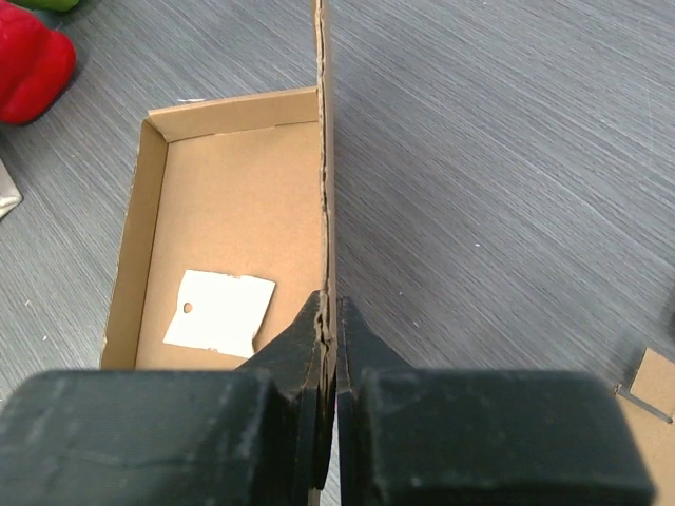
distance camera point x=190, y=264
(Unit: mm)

approx. 285 mm

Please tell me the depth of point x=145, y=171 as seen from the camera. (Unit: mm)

approx. 295 mm

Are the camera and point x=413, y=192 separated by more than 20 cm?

yes

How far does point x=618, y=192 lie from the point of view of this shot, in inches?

approx. 10.2 in

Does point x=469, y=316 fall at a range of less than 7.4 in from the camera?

no

